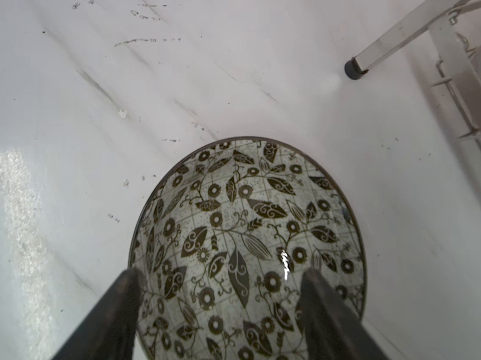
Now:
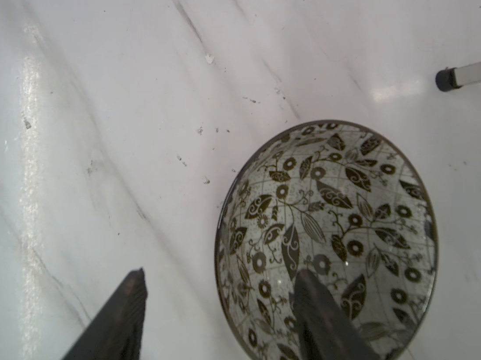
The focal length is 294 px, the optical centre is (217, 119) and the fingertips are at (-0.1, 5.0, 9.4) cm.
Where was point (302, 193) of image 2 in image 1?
[237, 215]
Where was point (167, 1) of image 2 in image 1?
[73, 74]
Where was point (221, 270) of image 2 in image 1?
[141, 318]
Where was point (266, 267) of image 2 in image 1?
[215, 301]
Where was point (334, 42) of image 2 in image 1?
[239, 65]
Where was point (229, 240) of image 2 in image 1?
[163, 284]
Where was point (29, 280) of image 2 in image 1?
out of view
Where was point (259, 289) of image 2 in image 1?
[209, 327]
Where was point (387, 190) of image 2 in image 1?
[305, 189]
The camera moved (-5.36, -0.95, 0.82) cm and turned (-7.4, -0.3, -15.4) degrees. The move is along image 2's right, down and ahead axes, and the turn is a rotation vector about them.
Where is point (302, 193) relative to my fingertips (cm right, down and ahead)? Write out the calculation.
Match in image 1: (237, 215)
Lens distortion: small
With the camera's turn undone = (237, 215) rotated by (7.4, 0.3, 15.4) degrees = (217, 177)
Parallax in x = 217 - 302 = -85 px
Pixels from centre = 217 - 217 = 0 px
Depth = (focal length * move right - pixels from centre * move ahead) / parallax = (294 * (-5.36) - 0 * 0.82) / (-85) = (-1575.84 - 0) / (-85) = -1575.84 / (-85) = 18.5 cm
Right of the camera ≈ 5.4 cm
Down from the camera ≈ 4.4 cm
From the fingertips = (right, down, depth) - fingertips = (5.4, 4.4, 18.5) - (-0.1, 5.0, 9.4) = (5.5, -0.6, 9.1) cm
Between the fingers? no
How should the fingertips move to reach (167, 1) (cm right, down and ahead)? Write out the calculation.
Match in image 1: (73, 74)
Lens distortion: small
With the camera's turn undone = (73, 74) rotated by (7.4, 0.3, 15.4) degrees = (92, -4)
Parallax in x = 92 - 167 = -75 px
Pixels from centre = 92 - 217 = -125 px
Depth = (focal length * move right - pixels from centre * move ahead) / parallax = (294 * (-5.36) - (-125) * 0.82) / (-75) = (-1575.84 - (-102.5)) / (-75) = -1473.34 / (-75) = 19.6 cm
Right of the camera ≈ -3.3 cm
Down from the camera ≈ -7.4 cm
From the fingertips = (right, down, depth) - fingertips = (-3.3, -7.4, 19.6) - (-0.1, 5.0, 9.4) = (-3.2, -12.4, 10.2) cm
Between the fingers? no
